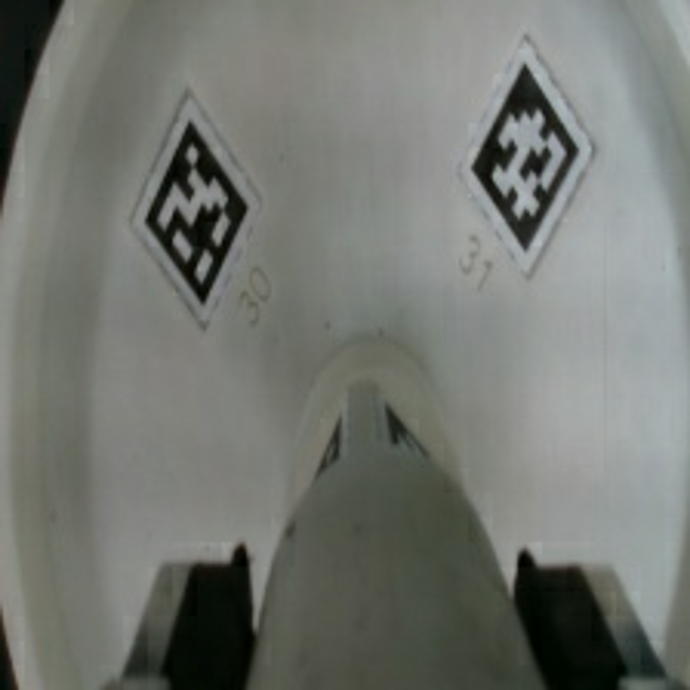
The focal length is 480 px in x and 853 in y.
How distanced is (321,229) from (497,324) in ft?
0.183

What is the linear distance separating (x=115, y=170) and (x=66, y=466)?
0.182 ft

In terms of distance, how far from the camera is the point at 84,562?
6.20 inches

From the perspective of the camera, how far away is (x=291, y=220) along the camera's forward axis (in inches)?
5.81

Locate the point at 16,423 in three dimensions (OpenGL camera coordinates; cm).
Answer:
(-10.3, -1.5, -15.1)

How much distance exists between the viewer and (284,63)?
0.143 m

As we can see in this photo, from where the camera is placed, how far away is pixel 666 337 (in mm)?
147

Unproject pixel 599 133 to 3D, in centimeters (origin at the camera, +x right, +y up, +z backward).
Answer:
(7.2, 3.3, -14.1)

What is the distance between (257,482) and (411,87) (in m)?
0.083

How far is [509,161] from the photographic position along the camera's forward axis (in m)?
0.144

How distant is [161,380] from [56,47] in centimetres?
6.0

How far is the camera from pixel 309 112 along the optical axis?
0.144 m

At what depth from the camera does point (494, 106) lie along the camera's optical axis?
0.142m

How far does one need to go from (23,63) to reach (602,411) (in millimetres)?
182

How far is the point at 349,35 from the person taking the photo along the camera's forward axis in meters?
0.142

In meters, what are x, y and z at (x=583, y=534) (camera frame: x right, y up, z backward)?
(0.073, -0.034, -0.152)

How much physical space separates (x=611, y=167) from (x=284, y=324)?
10.0cm

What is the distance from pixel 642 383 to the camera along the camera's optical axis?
0.148 m
